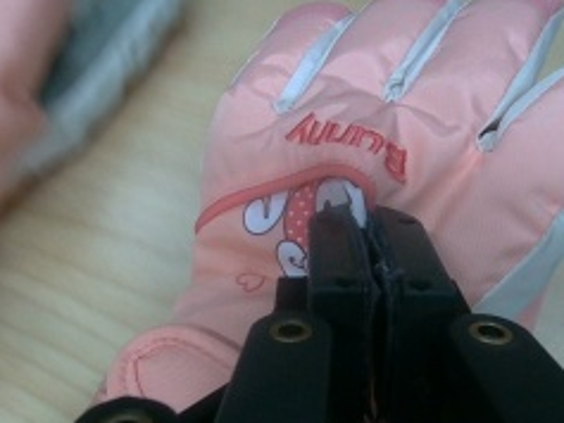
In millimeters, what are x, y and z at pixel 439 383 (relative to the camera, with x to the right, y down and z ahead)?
(23, 26, 74)

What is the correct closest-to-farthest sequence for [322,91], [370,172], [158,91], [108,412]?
[108,412], [370,172], [322,91], [158,91]

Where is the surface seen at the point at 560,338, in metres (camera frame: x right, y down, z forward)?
(0.090, 0.041, 0.160)

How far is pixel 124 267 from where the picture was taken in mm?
170

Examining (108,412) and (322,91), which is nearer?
(108,412)

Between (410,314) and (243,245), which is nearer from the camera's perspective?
(410,314)

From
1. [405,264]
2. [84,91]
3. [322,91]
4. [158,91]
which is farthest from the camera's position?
[158,91]

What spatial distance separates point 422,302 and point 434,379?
0.012m

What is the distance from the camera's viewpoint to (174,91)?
0.207 m

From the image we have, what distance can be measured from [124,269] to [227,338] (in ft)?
0.217

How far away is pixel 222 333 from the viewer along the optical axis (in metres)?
0.119

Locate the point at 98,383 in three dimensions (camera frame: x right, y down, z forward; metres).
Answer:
(-0.053, 0.051, 0.152)

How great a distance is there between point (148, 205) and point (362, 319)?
12.2 centimetres

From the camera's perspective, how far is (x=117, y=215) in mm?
180

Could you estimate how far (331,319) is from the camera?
0.077 metres

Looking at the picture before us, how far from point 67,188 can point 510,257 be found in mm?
146

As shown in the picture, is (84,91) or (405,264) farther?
(84,91)

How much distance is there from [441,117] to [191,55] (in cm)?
12.4

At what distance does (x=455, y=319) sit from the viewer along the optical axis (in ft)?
0.240

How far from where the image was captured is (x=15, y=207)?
180 mm

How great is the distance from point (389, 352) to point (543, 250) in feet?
0.183

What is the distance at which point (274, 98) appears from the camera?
0.152 metres

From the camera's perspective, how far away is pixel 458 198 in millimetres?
121
